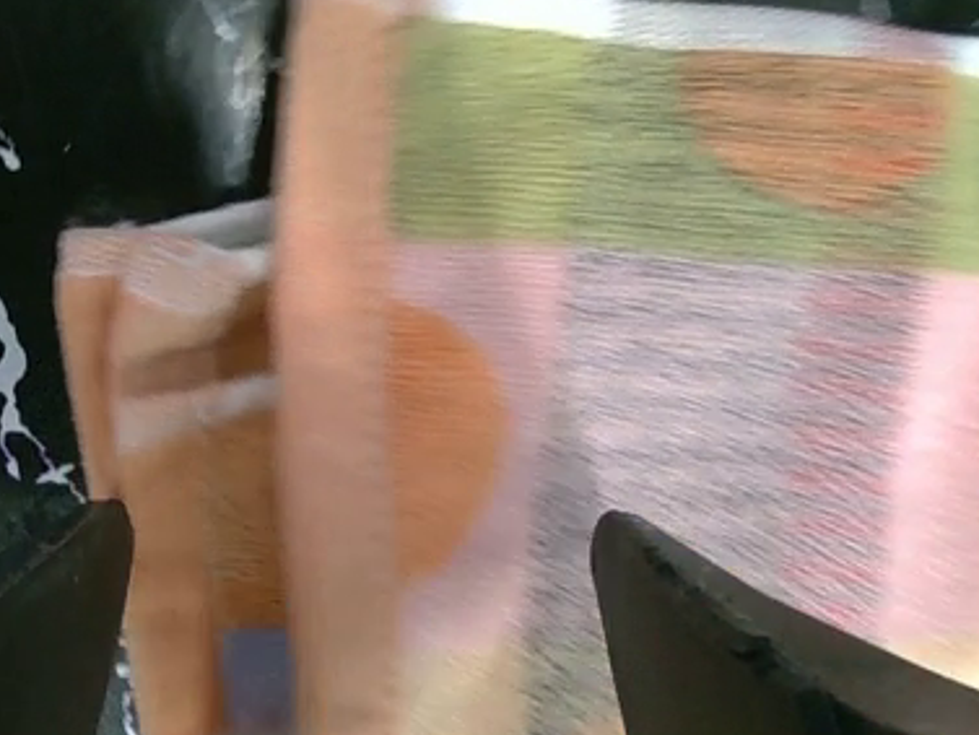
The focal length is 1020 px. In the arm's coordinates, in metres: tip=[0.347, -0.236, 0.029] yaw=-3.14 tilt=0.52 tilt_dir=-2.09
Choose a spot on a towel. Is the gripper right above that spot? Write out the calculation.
Towel: at (821, 294)
Where the gripper would land: (355, 532)
Offset right in the image: about 0.084 m
Offset up in the image: about 0.028 m
Image right, in the arm's axes = (cos(yaw), sin(yaw)) = (cos(-3.14), sin(-3.14)) = (-1.000, -0.002)
Image up, in the arm's axes = (-sin(yaw), cos(yaw)) = (0.002, -1.000)
Move = offset right * image right + offset up * image up = 0.084 * (-1.000, -0.002) + 0.028 * (0.002, -1.000) = (-0.084, -0.028) m
New position = tip + move = (0.347, -0.236) + (-0.084, -0.028) = (0.263, -0.264) m
Distance to move = sqrt((-0.084)^2 + (-0.028)^2) = 0.089 m
Lined up (within 0.02 m)? 0.089 >= 0.02, so no
